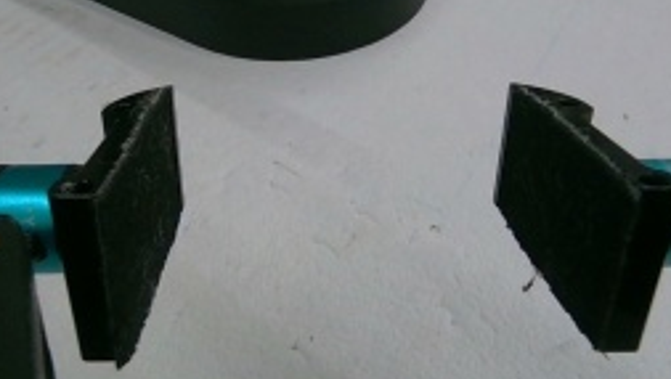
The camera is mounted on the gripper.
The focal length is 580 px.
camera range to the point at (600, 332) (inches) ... 3.3
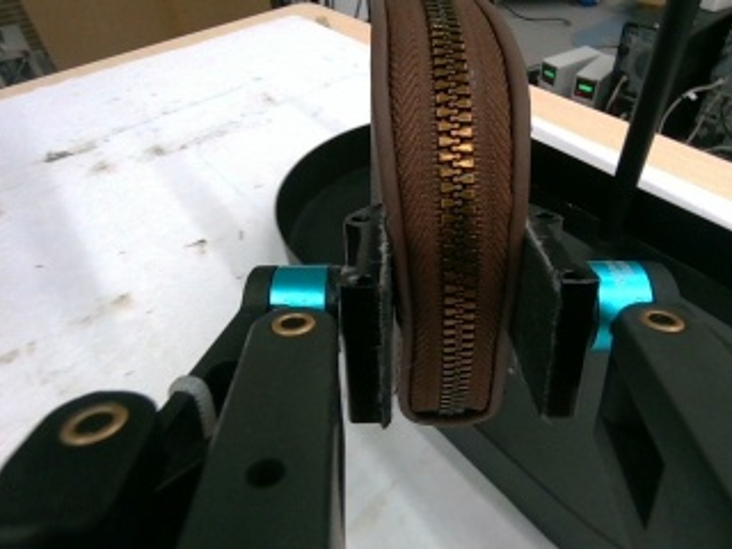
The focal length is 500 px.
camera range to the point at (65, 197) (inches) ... 13.1
